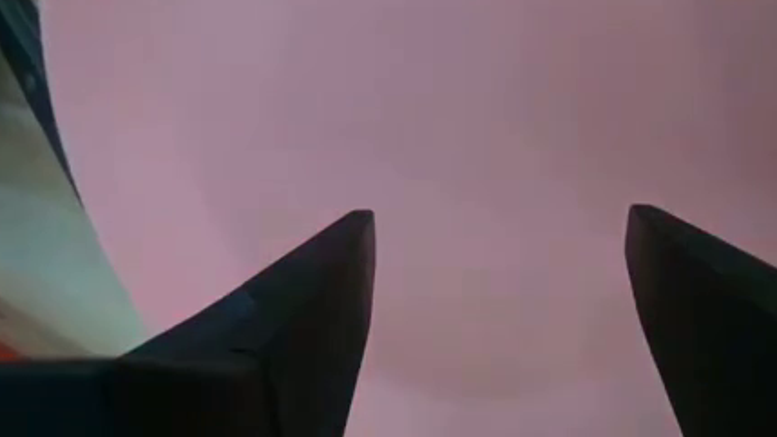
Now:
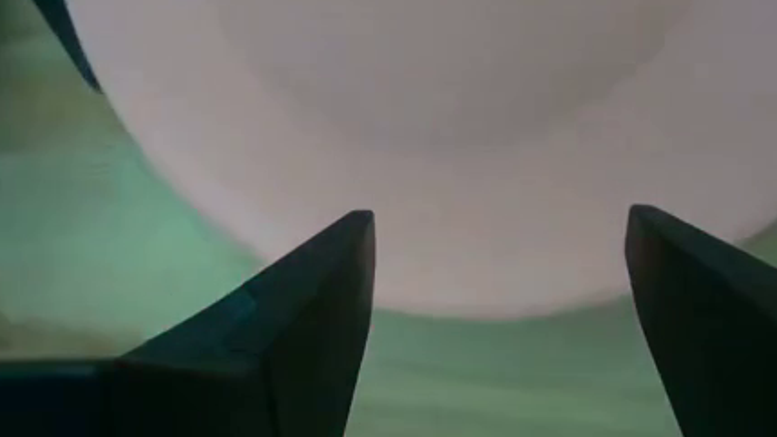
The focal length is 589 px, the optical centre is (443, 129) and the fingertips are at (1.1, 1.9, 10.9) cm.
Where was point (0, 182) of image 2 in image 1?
out of view
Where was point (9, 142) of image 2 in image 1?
[3, 174]
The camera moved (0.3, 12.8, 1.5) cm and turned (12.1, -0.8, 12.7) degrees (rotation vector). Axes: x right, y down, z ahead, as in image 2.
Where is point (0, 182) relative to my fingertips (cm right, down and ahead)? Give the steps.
Match in image 1: out of view, so can't triangulate
Depth: about 26.2 cm
Right of the camera: about -20.0 cm
Down from the camera: about 2.4 cm
From the fingertips = (right, down, depth) - fingertips = (-20.0, 2.4, 26.2) - (1.1, 1.9, 10.9) = (-21.1, 0.5, 15.3) cm
Between the fingers? no
